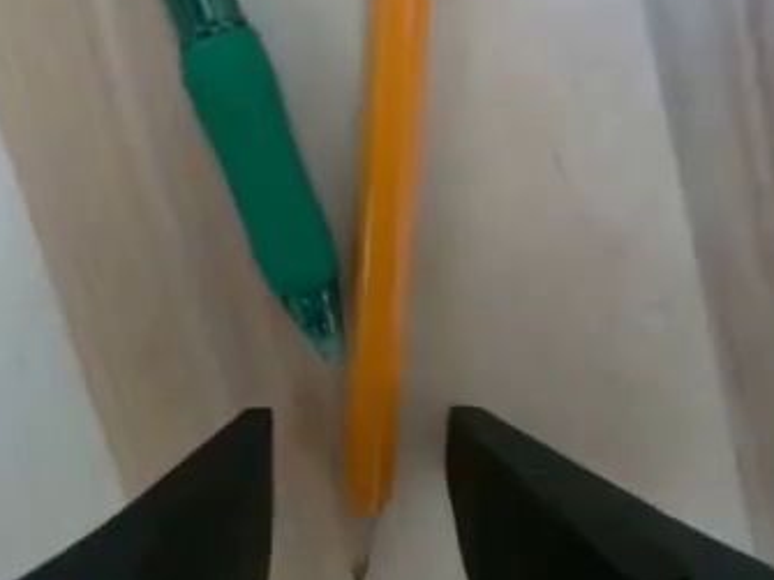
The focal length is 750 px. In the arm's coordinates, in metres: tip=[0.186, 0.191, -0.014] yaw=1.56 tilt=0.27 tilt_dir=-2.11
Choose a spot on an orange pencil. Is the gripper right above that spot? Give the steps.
Orange pencil: pixel (384, 190)
Going straight down, the gripper lands at: (360, 435)
Offset right in the picture ≈ 0.004 m
Offset up in the picture ≈ 0.036 m
Picture right, in the arm's axes = (cos(yaw), sin(yaw)) = (cos(1.56), sin(1.56)) = (0.011, 1.000)
Picture up, in the arm's axes = (-sin(yaw), cos(yaw)) = (-1.000, 0.011)
Move = offset right × picture right + offset up × picture up = 0.004 × (0.011, 1.000) + 0.036 × (-1.000, 0.011) = (-0.036, 0.004) m
Target = tip + move = (0.186, 0.191) + (-0.036, 0.004) = (0.150, 0.195) m
Distance to move = √((-0.036)² + 0.004²) = 0.036 m
Lined up (within 0.02 m)? 0.036 ≥ 0.02, so no
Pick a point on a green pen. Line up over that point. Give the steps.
Green pen: pixel (241, 121)
Going straight down, the gripper lands at: (360, 435)
Offset right in the picture ≈ -0.012 m
Offset up in the picture ≈ 0.044 m
Picture right, in the arm's axes = (cos(yaw), sin(yaw)) = (cos(1.56), sin(1.56)) = (0.011, 1.000)
Picture up, in the arm's axes = (-sin(yaw), cos(yaw)) = (-1.000, 0.011)
Move = offset right × picture right + offset up × picture up = -0.012 × (0.011, 1.000) + 0.044 × (-1.000, 0.011) = (-0.044, -0.012) m
Target = tip + move = (0.186, 0.191) + (-0.044, -0.012) = (0.142, 0.179) m
Distance to move = √((-0.044)² + (-0.012)²) = 0.046 m
Already lined up (within 0.02 m)? 0.046 ≥ 0.02, so no
